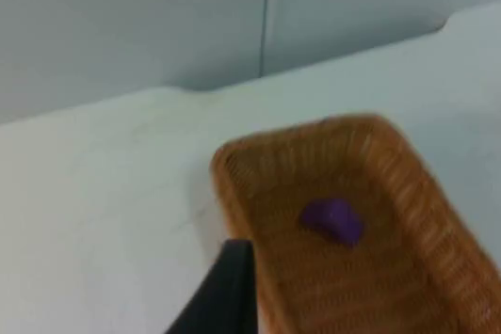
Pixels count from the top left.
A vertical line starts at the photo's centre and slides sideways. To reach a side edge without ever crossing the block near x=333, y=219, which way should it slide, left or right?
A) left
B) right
A) left
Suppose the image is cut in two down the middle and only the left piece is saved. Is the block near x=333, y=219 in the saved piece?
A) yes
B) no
B) no
